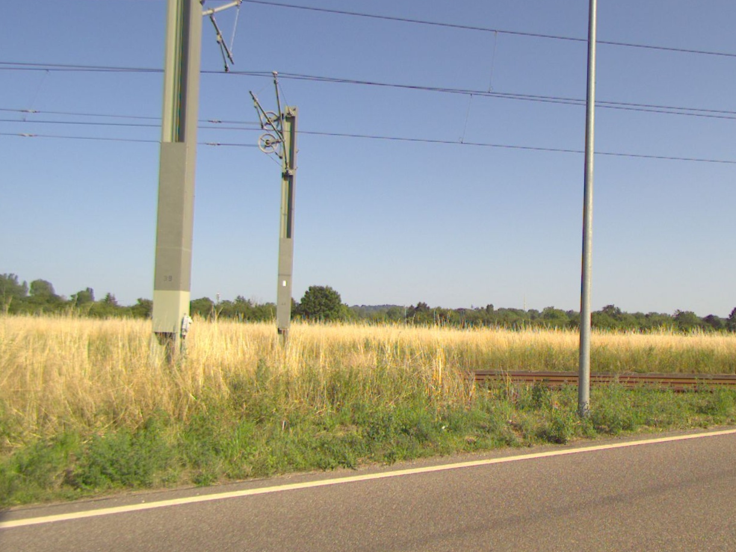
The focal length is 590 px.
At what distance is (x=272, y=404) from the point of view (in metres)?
7.12

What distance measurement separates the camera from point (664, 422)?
729 cm

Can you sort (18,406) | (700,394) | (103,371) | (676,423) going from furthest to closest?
(700,394) → (103,371) → (676,423) → (18,406)

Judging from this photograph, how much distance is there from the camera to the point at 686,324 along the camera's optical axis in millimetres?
18523

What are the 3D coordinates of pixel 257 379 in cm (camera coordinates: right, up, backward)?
(-124, -114, -688)

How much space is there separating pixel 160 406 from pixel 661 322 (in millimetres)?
16282

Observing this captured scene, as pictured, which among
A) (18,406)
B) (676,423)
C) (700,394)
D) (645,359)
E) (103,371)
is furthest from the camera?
(645,359)

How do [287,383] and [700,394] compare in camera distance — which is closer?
[287,383]

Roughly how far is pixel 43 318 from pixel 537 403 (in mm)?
15873

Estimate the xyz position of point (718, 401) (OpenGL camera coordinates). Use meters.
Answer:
(5.20, -1.79, -8.19)

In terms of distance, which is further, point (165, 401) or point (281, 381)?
point (281, 381)

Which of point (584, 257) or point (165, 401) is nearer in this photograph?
point (165, 401)

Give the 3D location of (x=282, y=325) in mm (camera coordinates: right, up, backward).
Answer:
(-2363, -1344, -17046)

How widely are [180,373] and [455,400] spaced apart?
129 inches

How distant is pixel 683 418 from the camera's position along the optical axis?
7.44 meters

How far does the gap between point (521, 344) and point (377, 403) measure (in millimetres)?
10206

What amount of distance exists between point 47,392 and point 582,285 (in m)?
6.38

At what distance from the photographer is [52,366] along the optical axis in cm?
792

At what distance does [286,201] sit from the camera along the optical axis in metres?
17.8

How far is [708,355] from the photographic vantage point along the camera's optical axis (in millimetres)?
16505

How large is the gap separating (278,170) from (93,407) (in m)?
12.1

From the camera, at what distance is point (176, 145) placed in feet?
28.1

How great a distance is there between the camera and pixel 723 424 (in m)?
7.27
